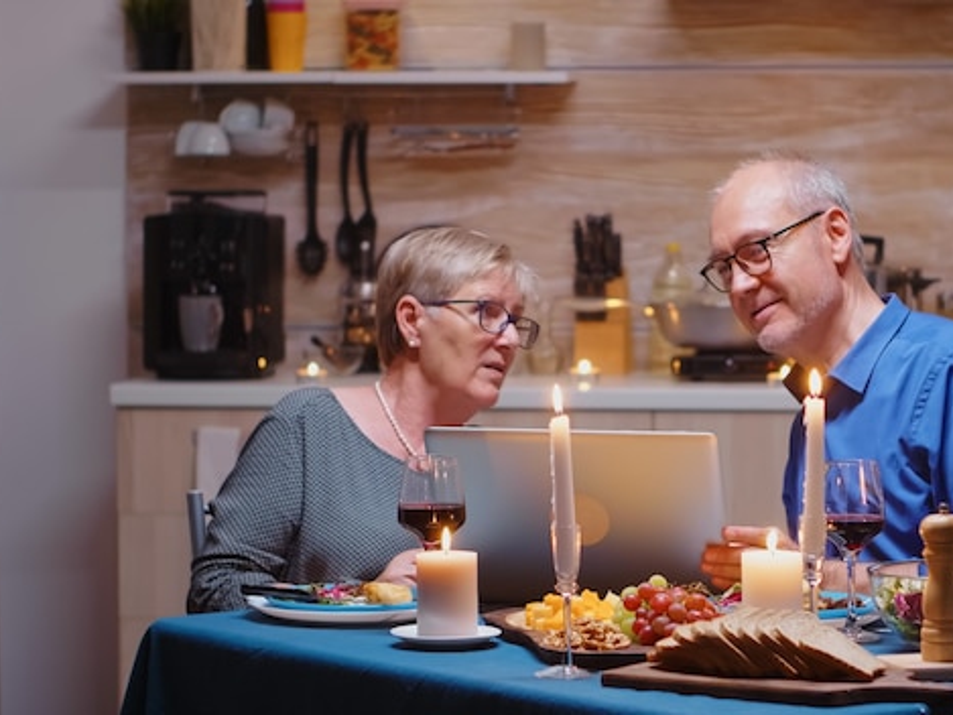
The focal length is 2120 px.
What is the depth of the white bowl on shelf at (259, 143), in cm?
495.7
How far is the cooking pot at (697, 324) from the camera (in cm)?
468.4
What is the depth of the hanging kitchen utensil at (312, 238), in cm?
506.6
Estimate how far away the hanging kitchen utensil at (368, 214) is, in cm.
505.1
